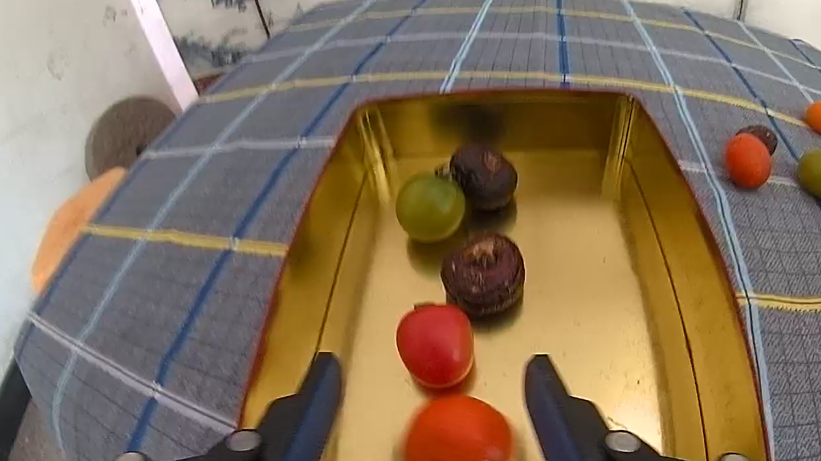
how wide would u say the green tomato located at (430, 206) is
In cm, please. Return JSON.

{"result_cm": 3.5}

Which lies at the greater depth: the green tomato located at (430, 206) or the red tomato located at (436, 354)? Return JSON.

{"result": "green tomato"}

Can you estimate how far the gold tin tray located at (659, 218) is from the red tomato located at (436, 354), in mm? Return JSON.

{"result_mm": 137}

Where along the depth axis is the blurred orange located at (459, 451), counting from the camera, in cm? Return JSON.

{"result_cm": 12.1}

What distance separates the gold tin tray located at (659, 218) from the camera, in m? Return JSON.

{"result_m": 0.190}

